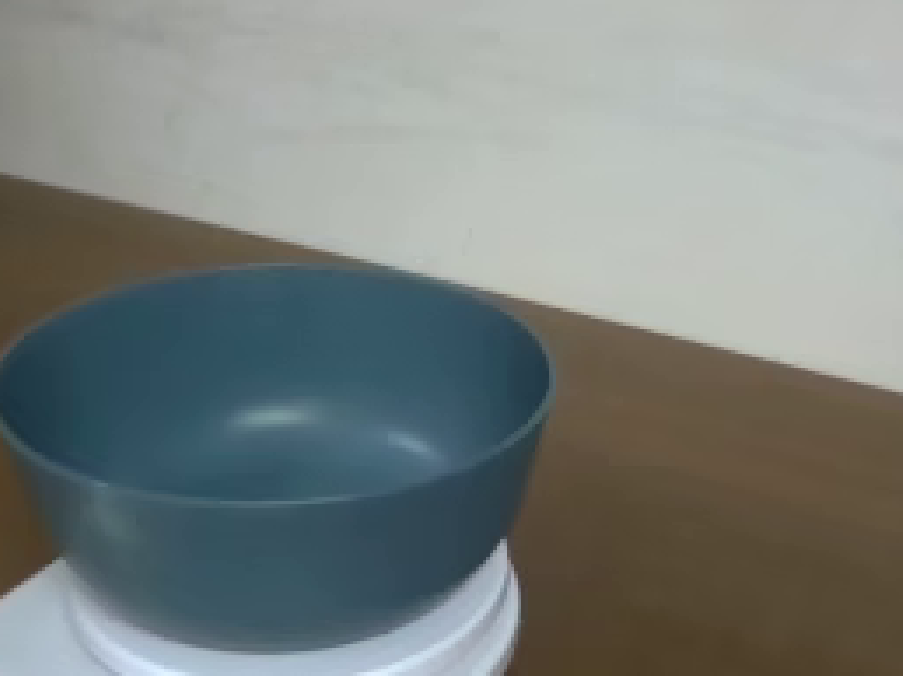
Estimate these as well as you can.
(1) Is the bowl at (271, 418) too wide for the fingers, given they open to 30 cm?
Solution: no
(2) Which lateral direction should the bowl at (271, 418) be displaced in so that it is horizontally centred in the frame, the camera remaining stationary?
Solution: right
